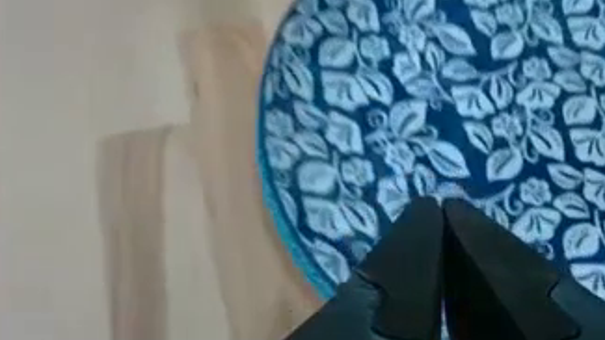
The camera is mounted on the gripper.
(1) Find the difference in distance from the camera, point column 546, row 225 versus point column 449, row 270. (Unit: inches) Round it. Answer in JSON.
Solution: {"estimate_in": 6}
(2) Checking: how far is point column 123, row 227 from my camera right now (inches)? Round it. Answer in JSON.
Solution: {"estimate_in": 11}
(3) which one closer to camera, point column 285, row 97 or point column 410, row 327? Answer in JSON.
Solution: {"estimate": "point column 410, row 327"}
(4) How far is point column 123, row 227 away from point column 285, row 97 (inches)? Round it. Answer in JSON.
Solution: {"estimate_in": 3}
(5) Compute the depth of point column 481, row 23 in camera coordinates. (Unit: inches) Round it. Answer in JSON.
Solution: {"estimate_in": 11}
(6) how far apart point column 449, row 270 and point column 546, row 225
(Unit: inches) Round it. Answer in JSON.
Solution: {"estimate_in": 7}
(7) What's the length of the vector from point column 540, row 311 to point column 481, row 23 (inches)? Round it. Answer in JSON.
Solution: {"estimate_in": 9}
